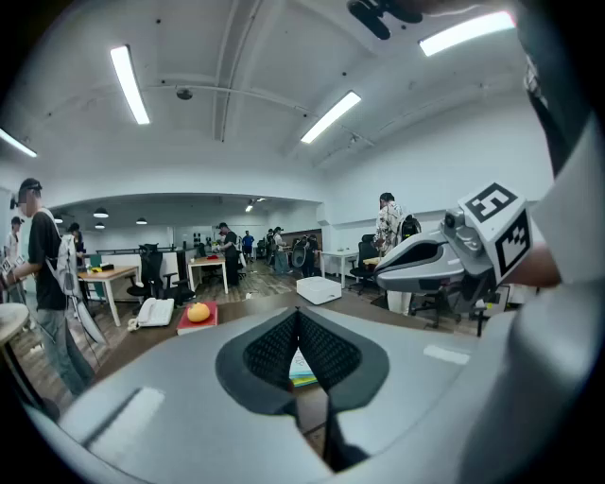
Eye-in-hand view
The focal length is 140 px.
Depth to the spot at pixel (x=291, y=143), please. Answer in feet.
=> 10.3 feet.
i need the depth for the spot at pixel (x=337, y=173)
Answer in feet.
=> 12.3 feet.
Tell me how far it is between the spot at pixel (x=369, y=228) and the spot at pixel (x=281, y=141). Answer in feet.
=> 9.8 feet.
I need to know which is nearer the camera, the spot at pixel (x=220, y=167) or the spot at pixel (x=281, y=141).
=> The spot at pixel (x=220, y=167).
